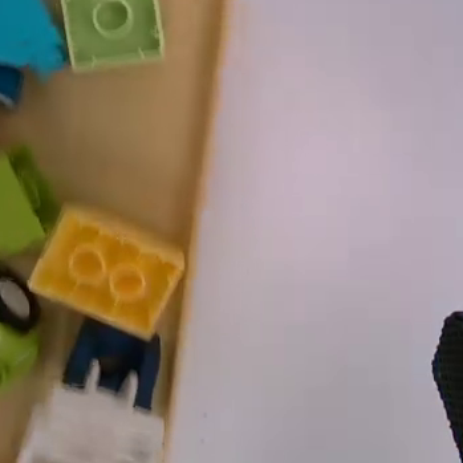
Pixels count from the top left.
Printing this photo line by line beginning at the top, would the yellow two-stud-wide brick at 108,271 start printing later than the light green block at 113,17?
1: no
2: yes
Answer: 2: yes
If the light green block at 113,17 were shoved to the right across the picture, would it head toward the edge or the middle?
1: the middle
2: the edge
Answer: 1: the middle
In a top-to-bottom list of what's in the photo, would the light green block at 113,17 be placed after the yellow two-stud-wide brick at 108,271?
1: no
2: yes
Answer: 1: no
Right or left: which direction should I push the light green block at 113,17 to widen its gap from the photo's centre line?
1: right
2: left
Answer: 2: left
